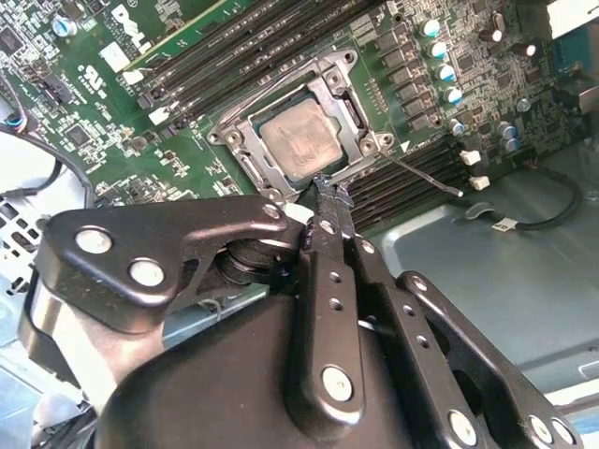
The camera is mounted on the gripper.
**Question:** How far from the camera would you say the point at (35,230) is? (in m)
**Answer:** The point at (35,230) sits about 0.268 m away.

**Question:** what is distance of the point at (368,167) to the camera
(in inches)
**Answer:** About 9.7 in.

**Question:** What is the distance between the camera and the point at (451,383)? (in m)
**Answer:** That's 0.074 m.

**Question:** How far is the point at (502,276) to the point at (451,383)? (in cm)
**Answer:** It comes to 14.7 cm.

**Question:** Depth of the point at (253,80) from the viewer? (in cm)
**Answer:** 21.4 cm from the camera.

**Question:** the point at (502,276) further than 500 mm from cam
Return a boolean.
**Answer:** false

